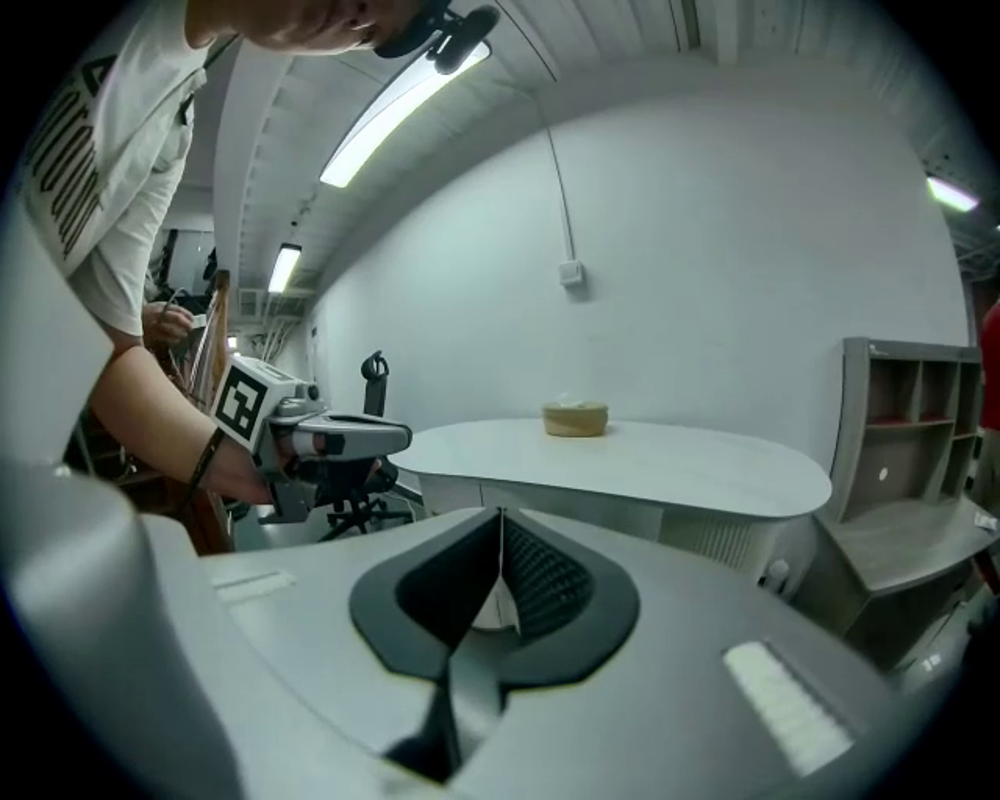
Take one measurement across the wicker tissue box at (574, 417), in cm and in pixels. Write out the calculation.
Physical size ≈ 21.1 cm
Endpoints: (542, 417), (608, 417)
Size in the image = 608 - 542 = 66 px
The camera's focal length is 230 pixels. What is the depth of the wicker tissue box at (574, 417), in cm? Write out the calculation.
Depth = focal length × physical size / size in the image = 230 × 21.1 / 66 = 73.5 cm
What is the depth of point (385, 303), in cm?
162.7
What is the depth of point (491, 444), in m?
0.724
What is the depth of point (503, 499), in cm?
58.7
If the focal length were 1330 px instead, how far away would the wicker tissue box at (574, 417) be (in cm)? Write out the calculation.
Depth = focal length × physical size / size in the image = 1330 × 21.1 / 66 = 425.2 cm
